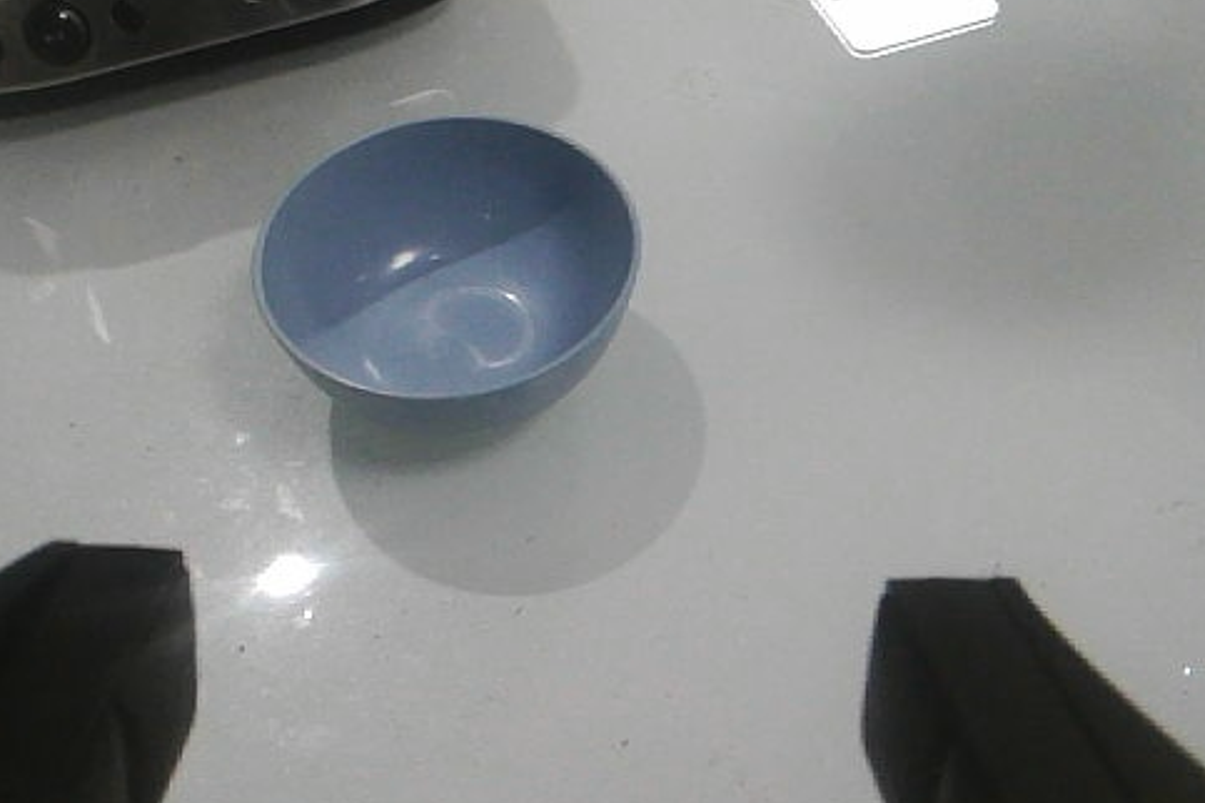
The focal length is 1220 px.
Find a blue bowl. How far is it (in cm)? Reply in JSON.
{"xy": [445, 270], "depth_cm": 48.1}
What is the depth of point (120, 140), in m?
0.55
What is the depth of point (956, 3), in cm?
58.1
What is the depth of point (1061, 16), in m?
0.57
